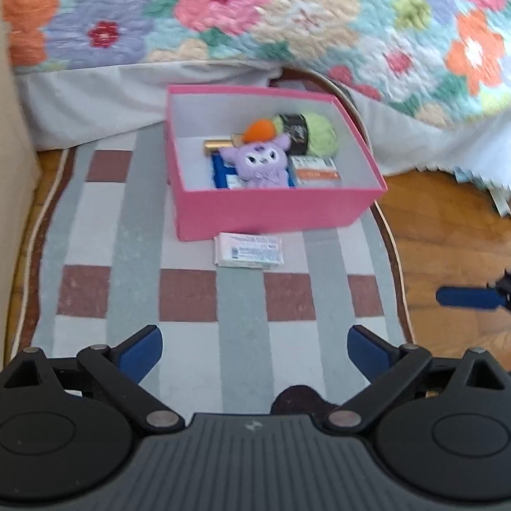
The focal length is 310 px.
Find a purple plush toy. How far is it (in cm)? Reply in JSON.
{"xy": [261, 164], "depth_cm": 43.9}
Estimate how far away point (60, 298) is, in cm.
33.1
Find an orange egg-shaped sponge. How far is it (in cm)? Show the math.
Pixel: (261, 132)
Endpoints: (244, 132), (275, 128)
Size in the image = sqrt((275 - 244)^2 + (132 - 128)^2) = 31 px
Real size: about 4.8 cm
Distance = focal length * real size / size in the image = 310 * 4.8 / 31 = 48.0 cm
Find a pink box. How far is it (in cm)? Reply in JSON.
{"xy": [201, 111], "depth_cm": 45.4}
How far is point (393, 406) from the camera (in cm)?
6.6
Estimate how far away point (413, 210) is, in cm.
59.2
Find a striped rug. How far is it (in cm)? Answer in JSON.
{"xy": [245, 334], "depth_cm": 37.8}
